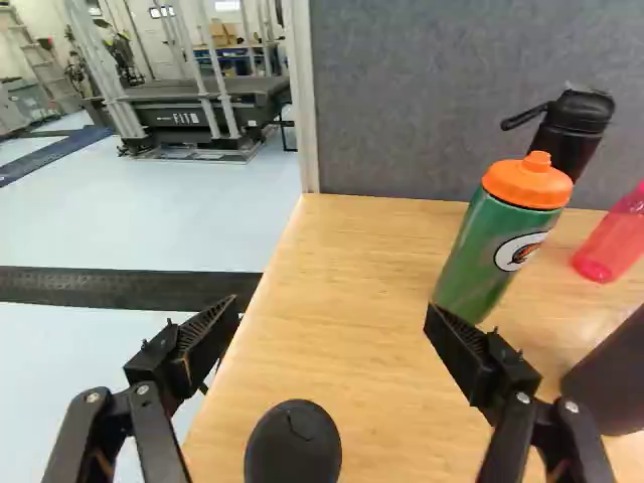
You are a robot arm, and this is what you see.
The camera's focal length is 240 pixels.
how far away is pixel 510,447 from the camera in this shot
0.08 m

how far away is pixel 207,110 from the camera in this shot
2.26 m

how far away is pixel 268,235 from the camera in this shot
1.63 m

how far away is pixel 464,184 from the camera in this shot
0.56 m

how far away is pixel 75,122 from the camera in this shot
4.09 m

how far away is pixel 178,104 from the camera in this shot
2.28 m

